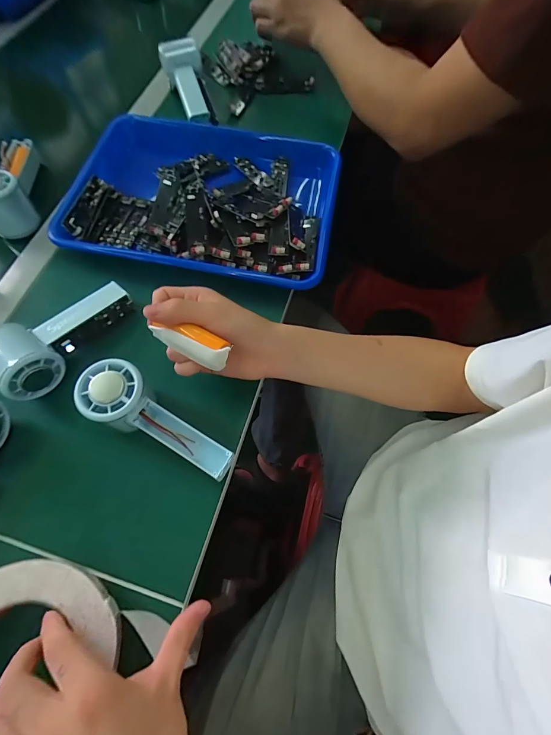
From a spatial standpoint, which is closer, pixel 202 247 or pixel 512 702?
pixel 512 702

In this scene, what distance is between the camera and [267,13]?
1.738 ft

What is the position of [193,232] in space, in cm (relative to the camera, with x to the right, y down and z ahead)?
(-9.6, -15.9, 39.4)

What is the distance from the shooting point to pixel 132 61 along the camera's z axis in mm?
887

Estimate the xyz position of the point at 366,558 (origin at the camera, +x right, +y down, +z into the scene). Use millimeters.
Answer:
(109, 229, 405)

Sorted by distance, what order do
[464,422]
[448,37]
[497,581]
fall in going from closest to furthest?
[497,581], [464,422], [448,37]

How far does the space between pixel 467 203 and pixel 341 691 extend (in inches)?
29.26

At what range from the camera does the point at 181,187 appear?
0.436m

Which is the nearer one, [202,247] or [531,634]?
[531,634]

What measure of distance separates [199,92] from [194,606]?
65.8cm

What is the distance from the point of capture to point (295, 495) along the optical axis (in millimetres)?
887

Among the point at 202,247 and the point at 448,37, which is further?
the point at 448,37

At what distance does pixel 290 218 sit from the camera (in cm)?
41.5

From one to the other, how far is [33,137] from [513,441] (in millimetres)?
1751

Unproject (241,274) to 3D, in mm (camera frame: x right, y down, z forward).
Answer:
(-39, -107, 386)

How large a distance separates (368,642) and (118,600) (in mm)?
279

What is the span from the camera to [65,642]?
21.8 centimetres

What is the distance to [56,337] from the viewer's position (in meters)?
0.336

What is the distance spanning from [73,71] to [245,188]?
1.011m

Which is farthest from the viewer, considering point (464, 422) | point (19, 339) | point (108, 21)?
point (108, 21)

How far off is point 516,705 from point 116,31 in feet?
4.269

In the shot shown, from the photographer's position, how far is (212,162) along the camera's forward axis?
1.592 ft

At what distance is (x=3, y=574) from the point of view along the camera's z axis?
0.253m
